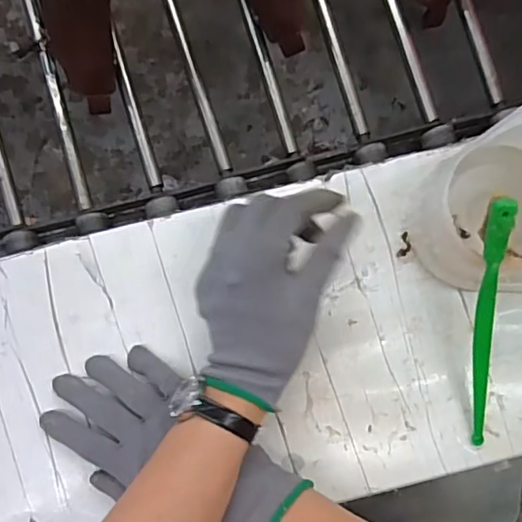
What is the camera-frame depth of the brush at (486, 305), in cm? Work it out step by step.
Edge pixels: (510, 198), (473, 445)
Real span across the line of sight ≈ 16.4 cm
Apparent span = √((510 − 473)² + (445 − 198)²) = 250 px
Focal length ≈ 570 px
Distance = focal length × real span ÷ apparent span = 570 × 16.4 ÷ 250 = 37.4 cm
